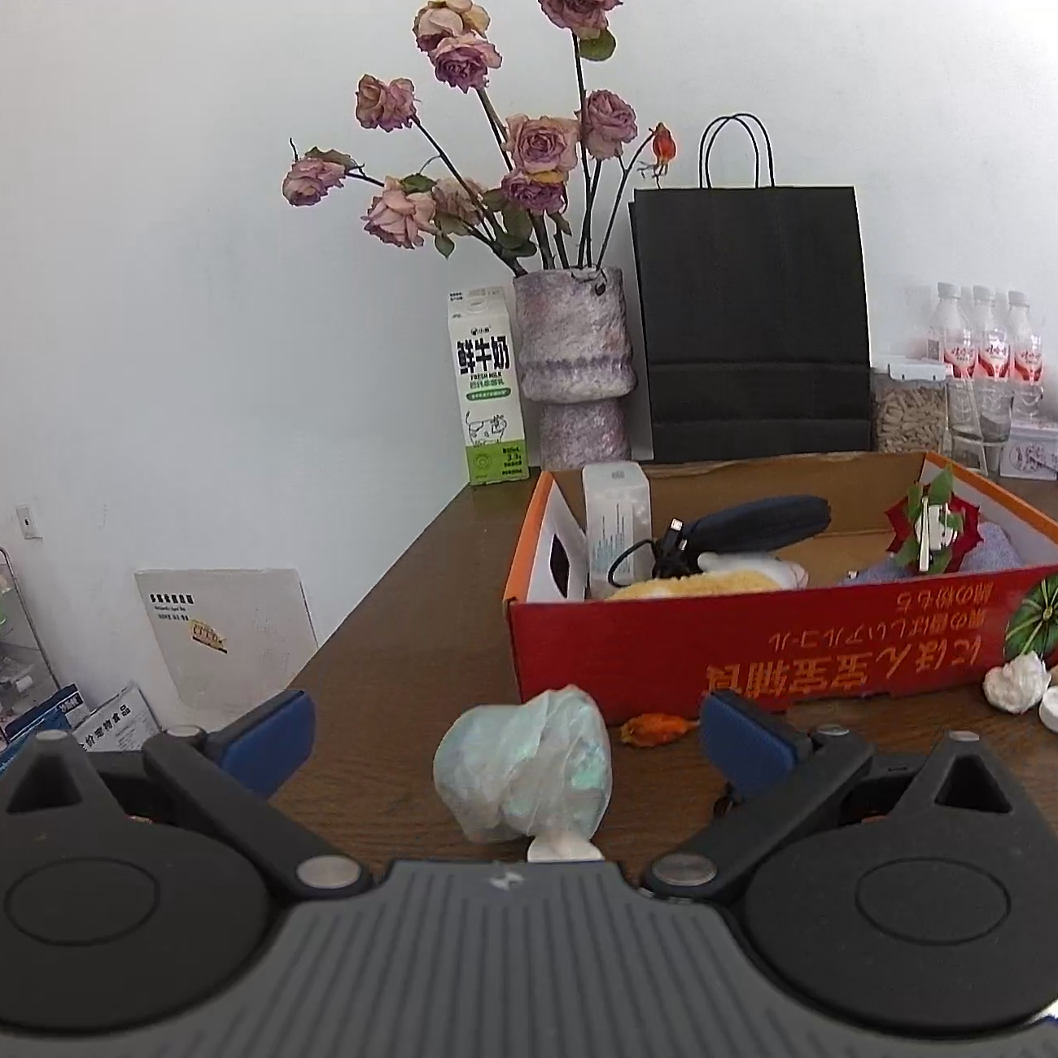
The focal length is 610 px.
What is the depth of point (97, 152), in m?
0.756
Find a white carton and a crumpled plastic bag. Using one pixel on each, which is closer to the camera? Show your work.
White carton: at (616, 522), depth ≈ 38.0 cm
Crumpled plastic bag: at (524, 766), depth ≈ 20.6 cm
Compare the depths: 20.6 < 38.0
Answer: crumpled plastic bag
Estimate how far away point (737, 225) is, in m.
0.564
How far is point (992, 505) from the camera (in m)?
0.325
